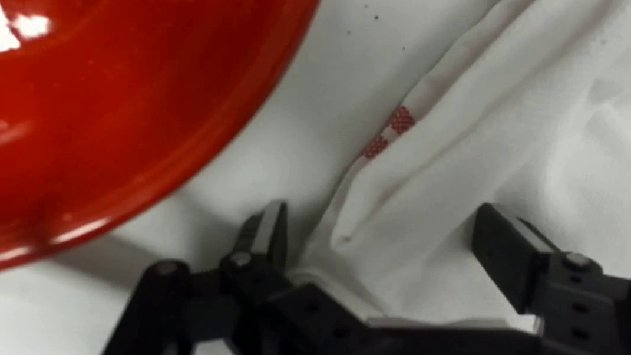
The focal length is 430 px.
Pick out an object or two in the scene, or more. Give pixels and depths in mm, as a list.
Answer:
- white tea towel (451, 155): 145 mm

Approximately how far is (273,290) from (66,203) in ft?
0.171

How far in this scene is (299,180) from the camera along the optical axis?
165mm

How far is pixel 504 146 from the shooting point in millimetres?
144

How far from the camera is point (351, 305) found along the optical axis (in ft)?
0.522

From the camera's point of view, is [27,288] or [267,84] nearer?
[267,84]

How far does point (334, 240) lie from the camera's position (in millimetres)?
153

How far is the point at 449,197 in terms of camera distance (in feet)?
0.485

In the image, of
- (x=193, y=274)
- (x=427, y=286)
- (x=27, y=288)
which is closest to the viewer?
(x=193, y=274)

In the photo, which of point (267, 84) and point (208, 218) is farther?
point (208, 218)

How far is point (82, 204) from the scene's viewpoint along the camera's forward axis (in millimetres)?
96

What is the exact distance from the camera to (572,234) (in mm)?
161

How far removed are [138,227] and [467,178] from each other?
11.3cm

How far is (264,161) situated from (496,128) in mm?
80

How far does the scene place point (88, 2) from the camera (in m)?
0.122

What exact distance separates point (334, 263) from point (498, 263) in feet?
0.188

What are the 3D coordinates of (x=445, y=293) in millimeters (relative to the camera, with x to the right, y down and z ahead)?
(49, 44, 165)

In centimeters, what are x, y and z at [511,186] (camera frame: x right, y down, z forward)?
(6.9, 0.3, 15.5)
